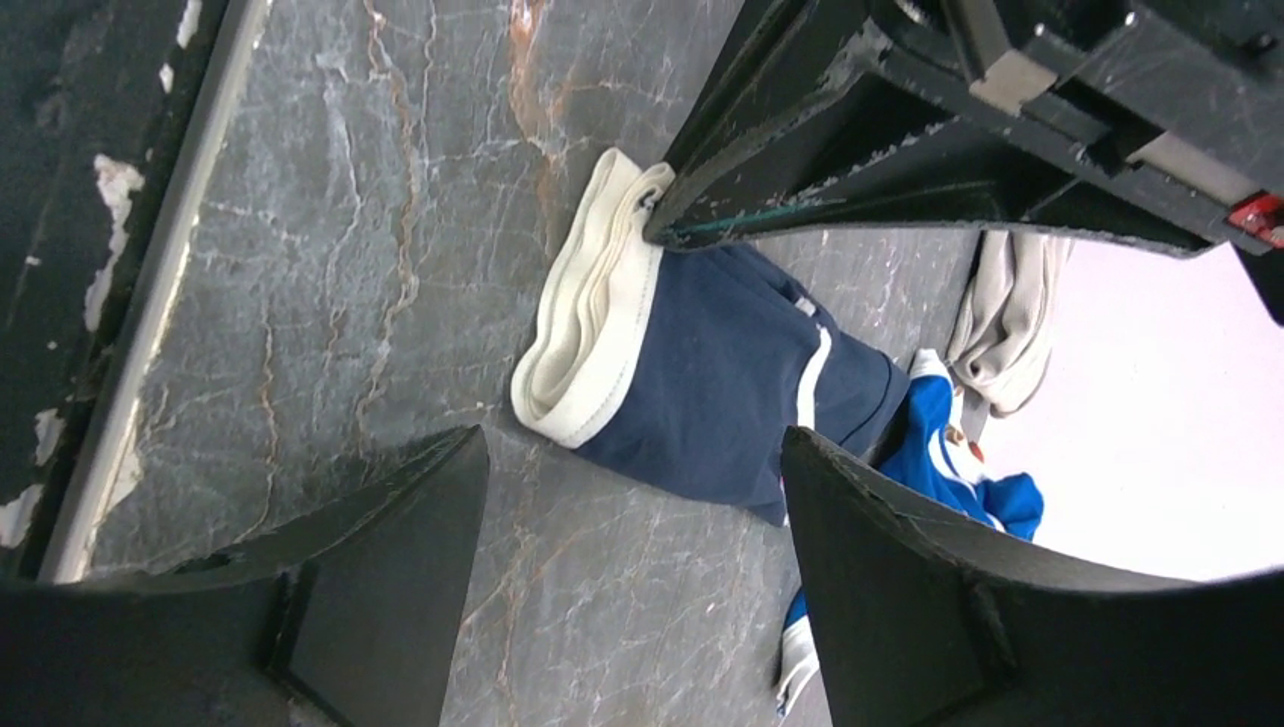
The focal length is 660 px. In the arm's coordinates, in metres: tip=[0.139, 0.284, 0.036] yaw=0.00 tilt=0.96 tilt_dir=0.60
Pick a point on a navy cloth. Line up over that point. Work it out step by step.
Navy cloth: pixel (692, 432)
Where the gripper would land: (603, 427)
Gap right in the picture ≈ 0.039 m
Gap up in the picture ≈ -0.019 m
Picture right, in the arm's axes = (cos(yaw), sin(yaw)) = (cos(0.00), sin(0.00)) = (1.000, 0.000)
Picture up, in the arm's axes = (-sin(yaw), cos(yaw)) = (0.000, 1.000)
Move = gap right × picture right + gap up × picture up = 0.039 × (1.000, 0.000) + (-0.019) × (0.000, 1.000) = (0.039, -0.019) m
Target = tip + move = (0.139, 0.284) + (0.039, -0.019) = (0.178, 0.265) m
Distance to move = √(0.039² + (-0.019)²) = 0.043 m
Already lined up (within 0.02 m)? 0.043 ≥ 0.02, so no
